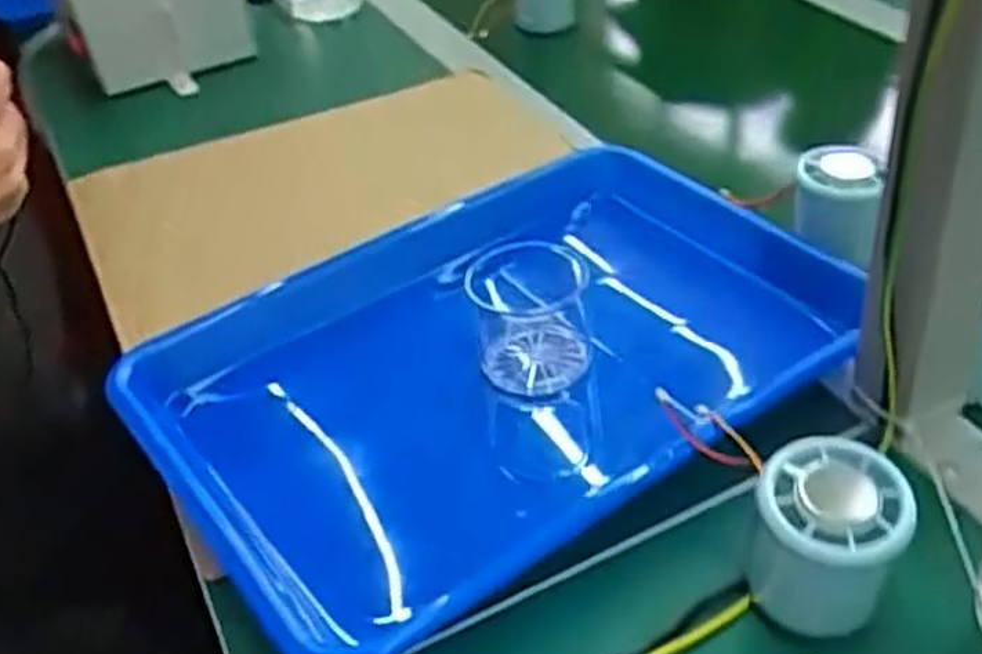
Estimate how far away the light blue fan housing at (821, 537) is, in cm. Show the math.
Endpoints: (831, 435), (831, 638)
Actual span ≈ 7.7 cm
Span in the image = 638 − 435 = 203 px
Focal length ≈ 1010 px
Depth = focal length × actual span / span in the image = 1010 × 7.7 / 203 = 38.3 cm
